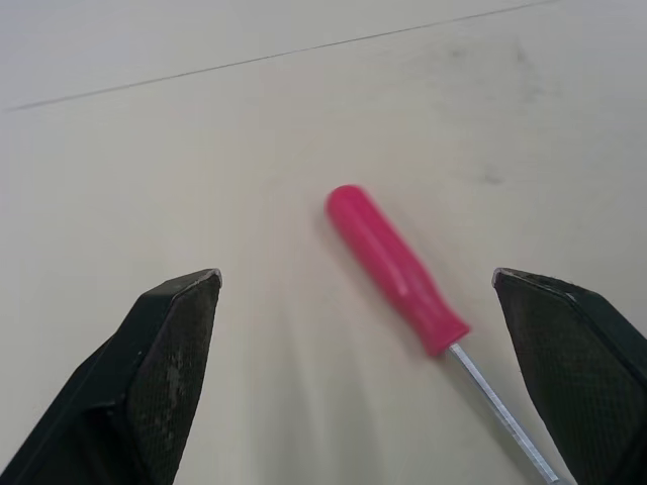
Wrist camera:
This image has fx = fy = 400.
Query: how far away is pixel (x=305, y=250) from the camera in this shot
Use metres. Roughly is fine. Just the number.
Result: 0.19
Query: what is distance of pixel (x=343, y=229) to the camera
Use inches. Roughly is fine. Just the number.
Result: 7
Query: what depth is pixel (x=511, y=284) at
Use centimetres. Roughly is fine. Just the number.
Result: 9
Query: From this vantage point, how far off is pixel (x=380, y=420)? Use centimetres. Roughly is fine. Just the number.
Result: 15
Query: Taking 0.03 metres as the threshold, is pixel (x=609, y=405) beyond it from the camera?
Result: Yes
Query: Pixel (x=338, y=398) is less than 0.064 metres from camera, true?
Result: No
